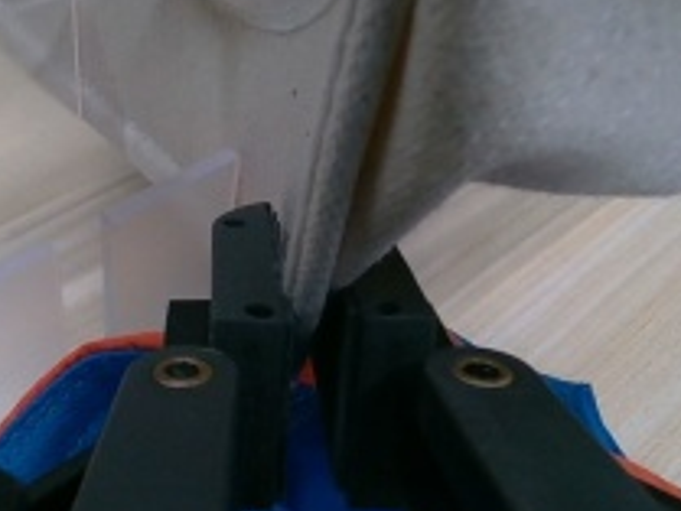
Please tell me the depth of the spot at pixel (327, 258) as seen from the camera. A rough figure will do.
9cm
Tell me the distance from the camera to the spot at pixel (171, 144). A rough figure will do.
16cm
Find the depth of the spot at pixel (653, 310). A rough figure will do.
22cm
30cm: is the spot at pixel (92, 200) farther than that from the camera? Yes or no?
No
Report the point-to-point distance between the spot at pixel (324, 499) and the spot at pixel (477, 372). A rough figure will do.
10cm
